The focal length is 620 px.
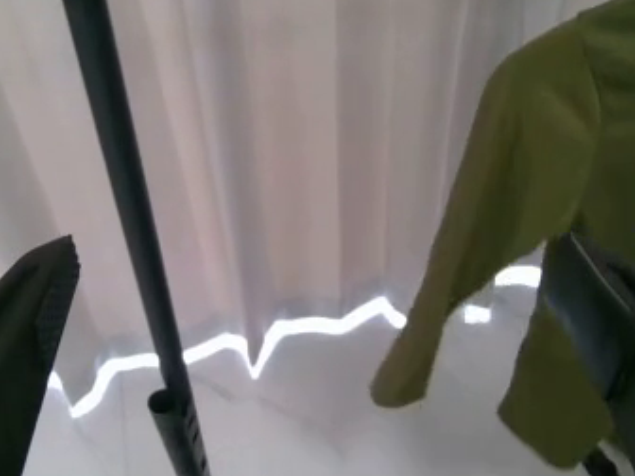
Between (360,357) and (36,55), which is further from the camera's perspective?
(360,357)

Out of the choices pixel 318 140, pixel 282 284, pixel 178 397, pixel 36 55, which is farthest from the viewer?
pixel 282 284

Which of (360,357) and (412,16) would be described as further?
(360,357)

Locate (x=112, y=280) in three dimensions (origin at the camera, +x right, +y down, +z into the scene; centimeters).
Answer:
(-42.4, 8.9, 123.6)

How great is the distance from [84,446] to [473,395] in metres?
0.836

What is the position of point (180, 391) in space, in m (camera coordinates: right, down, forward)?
(-0.086, 0.097, 0.376)

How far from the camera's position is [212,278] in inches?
50.40

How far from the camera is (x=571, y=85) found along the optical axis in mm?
420

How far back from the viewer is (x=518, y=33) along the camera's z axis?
109.3 cm

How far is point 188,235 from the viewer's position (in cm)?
119.4

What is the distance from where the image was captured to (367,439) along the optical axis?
4.117 ft

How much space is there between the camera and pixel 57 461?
1.198 meters

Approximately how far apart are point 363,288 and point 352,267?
86 millimetres

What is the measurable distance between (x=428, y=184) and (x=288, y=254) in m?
0.322

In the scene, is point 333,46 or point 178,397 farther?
point 333,46

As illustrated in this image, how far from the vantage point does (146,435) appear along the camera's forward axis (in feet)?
4.074

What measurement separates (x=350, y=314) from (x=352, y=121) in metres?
0.509

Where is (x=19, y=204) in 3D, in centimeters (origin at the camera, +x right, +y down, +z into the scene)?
(-52.6, -5.8, 104.6)

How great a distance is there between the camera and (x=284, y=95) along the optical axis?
1.078 meters

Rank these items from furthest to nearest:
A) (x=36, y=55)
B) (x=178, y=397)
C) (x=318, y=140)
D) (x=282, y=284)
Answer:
(x=282, y=284) > (x=318, y=140) > (x=36, y=55) > (x=178, y=397)

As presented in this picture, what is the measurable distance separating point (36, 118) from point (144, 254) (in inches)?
32.67

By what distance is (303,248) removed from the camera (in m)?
1.313

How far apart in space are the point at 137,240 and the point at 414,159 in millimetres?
996
